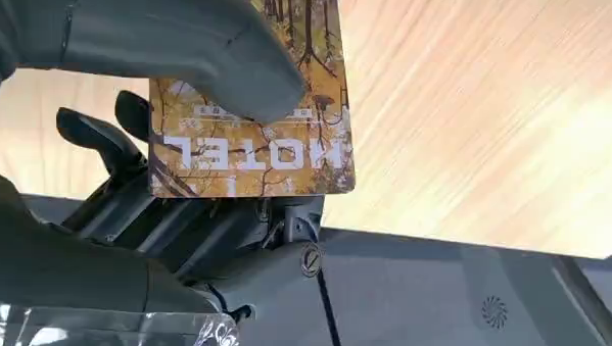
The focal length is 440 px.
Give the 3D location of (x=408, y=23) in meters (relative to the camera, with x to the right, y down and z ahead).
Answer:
(0.053, -0.079, 0.233)

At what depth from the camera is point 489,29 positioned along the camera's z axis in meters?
0.248

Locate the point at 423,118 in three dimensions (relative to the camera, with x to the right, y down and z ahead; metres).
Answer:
(0.076, -0.035, 0.289)

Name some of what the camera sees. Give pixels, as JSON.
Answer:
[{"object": "card", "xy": [322, 48]}]

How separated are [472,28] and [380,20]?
0.056 metres

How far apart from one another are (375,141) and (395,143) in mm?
16

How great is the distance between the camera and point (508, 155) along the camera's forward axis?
0.340 m

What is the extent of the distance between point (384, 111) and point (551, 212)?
24.6 cm

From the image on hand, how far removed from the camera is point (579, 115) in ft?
1.067

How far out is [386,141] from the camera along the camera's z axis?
0.972 ft

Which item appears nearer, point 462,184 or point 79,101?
point 79,101

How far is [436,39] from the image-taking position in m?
0.245

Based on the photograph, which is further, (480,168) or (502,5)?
(480,168)

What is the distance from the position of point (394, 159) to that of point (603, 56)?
0.474 ft

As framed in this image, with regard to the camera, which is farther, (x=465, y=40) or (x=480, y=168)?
(x=480, y=168)

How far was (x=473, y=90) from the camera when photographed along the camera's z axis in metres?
0.280

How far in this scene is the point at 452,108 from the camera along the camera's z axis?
288 mm

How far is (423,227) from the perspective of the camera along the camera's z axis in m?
0.389
